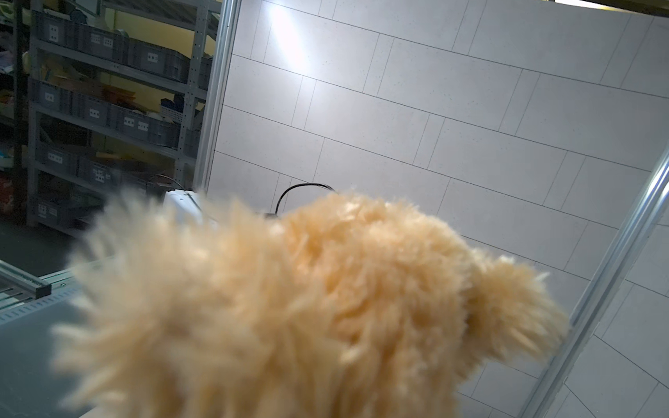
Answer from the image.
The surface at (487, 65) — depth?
The distance from the camera to the surface at (487, 65) is 64 cm.
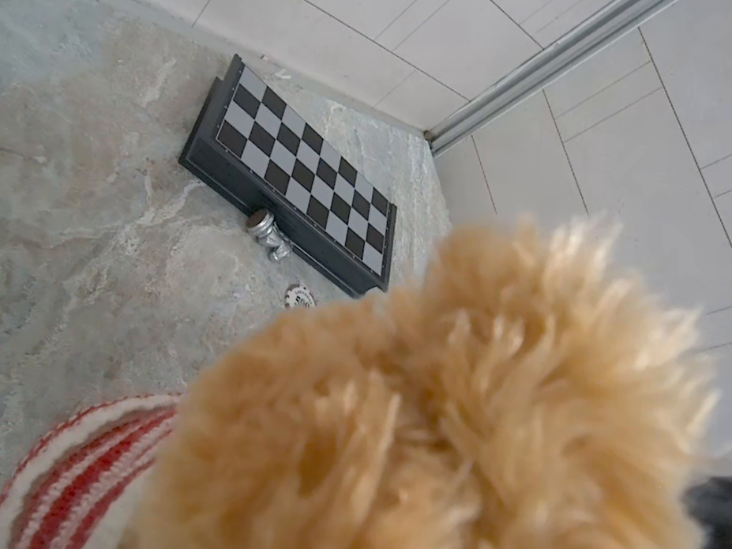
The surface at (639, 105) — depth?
The distance from the camera to the surface at (639, 105) is 76 cm.
